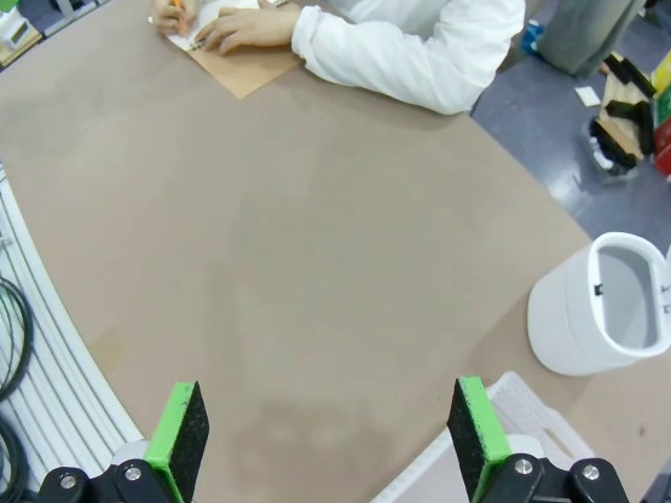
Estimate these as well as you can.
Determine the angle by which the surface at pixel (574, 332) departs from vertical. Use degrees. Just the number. 0
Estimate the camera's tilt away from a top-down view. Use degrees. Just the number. 22
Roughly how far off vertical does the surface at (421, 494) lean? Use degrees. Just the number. 90
